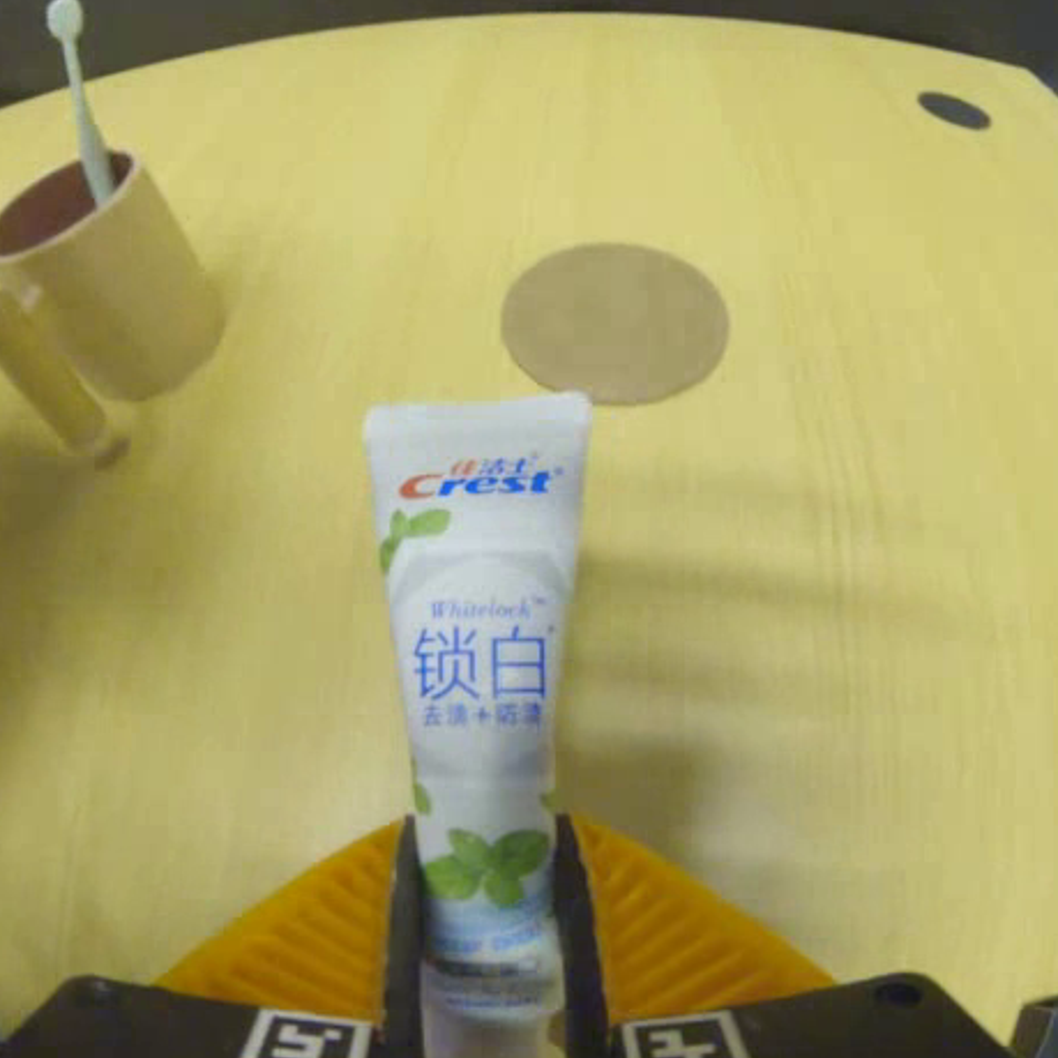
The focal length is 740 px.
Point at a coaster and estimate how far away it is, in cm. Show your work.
Location: (607, 310)
Endpoints: (503, 323), (727, 323)
Size in the image = 727 − 503 = 224 px
Actual size ≈ 9.4 cm
Depth = focal length × actual size / size in the image = 740 × 9.4 / 224 = 31.1 cm
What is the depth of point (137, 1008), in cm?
6.0
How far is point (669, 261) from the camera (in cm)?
31.6
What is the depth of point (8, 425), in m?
0.298
